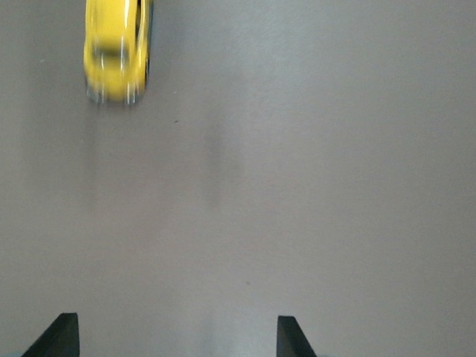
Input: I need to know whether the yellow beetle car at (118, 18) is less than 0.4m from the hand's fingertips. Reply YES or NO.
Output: YES
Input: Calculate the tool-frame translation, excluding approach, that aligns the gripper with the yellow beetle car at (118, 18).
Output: left: 0.038m / up: 0.160m
